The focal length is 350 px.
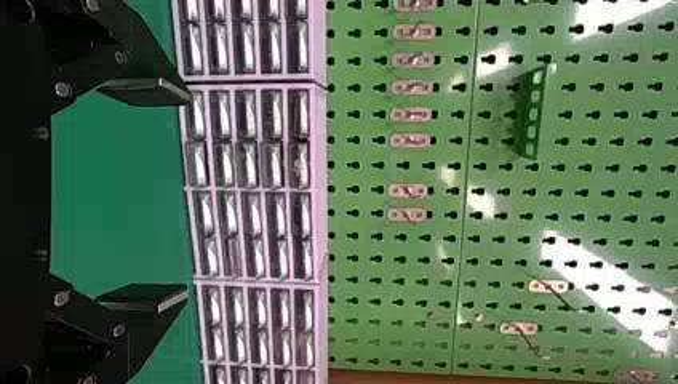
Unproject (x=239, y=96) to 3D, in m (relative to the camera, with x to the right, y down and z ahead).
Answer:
(-0.159, -0.154, 0.540)

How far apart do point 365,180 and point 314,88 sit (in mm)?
236

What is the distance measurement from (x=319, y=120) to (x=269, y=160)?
11.2cm

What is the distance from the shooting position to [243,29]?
1.693 feet

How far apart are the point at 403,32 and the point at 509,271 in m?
0.522

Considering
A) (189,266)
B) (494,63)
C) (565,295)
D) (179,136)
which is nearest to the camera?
(179,136)

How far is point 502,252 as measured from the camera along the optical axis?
2.324 ft

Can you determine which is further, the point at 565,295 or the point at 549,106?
the point at 565,295

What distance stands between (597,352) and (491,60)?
0.654 m

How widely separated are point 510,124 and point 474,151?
0.083 m

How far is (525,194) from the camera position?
2.234 ft

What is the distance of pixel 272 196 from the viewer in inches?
22.55

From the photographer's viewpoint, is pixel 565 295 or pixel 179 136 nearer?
pixel 179 136

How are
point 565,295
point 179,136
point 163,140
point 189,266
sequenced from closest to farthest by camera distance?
point 163,140 < point 179,136 < point 189,266 < point 565,295

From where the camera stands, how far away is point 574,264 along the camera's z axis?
70.8 cm

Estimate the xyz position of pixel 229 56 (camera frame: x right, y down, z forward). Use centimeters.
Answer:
(-17.1, -21.4, 53.0)

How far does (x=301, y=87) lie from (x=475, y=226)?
443mm

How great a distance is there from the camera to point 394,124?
2.216ft

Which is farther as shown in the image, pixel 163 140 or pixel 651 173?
pixel 651 173

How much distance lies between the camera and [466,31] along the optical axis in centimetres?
63.7

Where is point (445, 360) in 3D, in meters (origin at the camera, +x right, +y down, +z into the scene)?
(0.235, 0.371, 0.771)

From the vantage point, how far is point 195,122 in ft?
1.800

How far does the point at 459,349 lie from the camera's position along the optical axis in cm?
76.1
